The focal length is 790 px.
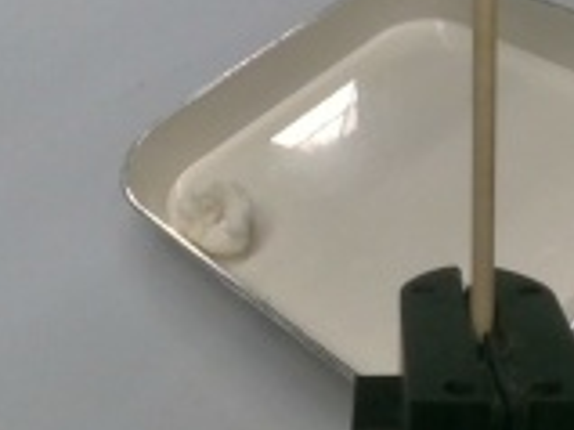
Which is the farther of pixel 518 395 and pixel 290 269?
pixel 290 269

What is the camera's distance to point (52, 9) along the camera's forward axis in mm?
370

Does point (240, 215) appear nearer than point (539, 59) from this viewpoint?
Yes

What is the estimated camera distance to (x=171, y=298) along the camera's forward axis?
0.235 meters

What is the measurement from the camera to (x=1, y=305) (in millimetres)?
247

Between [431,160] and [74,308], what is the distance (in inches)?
4.65

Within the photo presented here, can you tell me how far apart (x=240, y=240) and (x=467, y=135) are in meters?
0.083

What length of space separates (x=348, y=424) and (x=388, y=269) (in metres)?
0.050

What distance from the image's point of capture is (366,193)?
0.246m

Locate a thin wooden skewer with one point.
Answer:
(485, 88)

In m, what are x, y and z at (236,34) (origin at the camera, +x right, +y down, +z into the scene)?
(-0.019, -0.072, 0.328)

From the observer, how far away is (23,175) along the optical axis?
290mm

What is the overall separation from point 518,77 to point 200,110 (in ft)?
0.358

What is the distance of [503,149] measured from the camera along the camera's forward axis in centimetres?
24.6

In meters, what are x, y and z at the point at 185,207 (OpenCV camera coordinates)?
(-0.029, -0.002, 0.239)

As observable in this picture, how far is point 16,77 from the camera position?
336mm

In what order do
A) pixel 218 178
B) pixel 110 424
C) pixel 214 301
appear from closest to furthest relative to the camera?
pixel 110 424 → pixel 214 301 → pixel 218 178

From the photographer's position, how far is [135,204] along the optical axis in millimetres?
236
